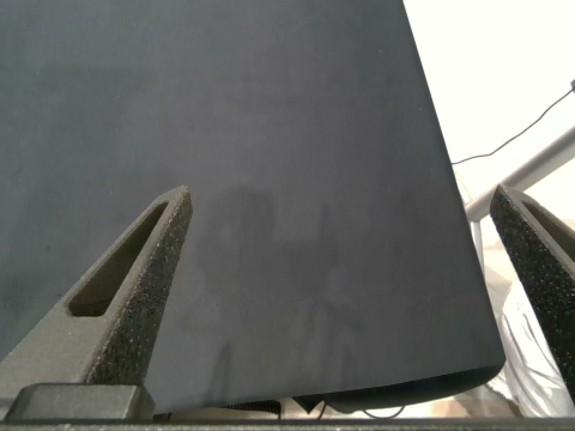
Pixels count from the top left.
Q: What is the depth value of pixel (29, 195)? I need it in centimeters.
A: Approx. 36 centimeters
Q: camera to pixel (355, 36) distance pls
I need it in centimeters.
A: Approx. 47 centimeters
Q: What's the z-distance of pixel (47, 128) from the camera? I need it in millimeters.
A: Approx. 388 millimeters
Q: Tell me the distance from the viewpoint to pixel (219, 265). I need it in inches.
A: Approx. 14 inches
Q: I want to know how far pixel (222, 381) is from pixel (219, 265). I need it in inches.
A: Approx. 4 inches
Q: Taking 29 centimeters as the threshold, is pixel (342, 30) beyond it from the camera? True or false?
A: True
